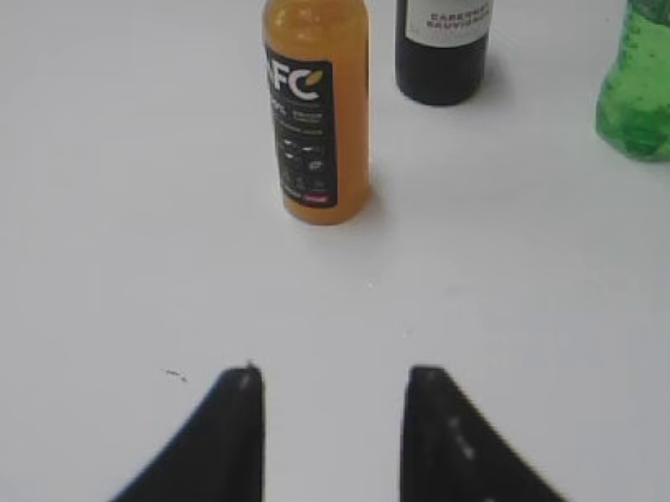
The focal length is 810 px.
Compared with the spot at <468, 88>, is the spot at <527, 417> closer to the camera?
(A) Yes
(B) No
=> (A) Yes
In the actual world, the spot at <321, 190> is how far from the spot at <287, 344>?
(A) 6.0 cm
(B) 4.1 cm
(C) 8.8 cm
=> (C) 8.8 cm
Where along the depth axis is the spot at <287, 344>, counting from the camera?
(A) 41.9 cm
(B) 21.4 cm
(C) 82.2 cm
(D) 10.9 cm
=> (A) 41.9 cm
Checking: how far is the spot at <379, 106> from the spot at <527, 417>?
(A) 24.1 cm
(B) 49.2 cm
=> (A) 24.1 cm
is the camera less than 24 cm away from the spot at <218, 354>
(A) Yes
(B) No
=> (B) No
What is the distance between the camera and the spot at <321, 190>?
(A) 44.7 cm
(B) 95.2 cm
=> (A) 44.7 cm
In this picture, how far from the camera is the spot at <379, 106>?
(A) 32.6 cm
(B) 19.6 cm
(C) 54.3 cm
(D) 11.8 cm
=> (C) 54.3 cm
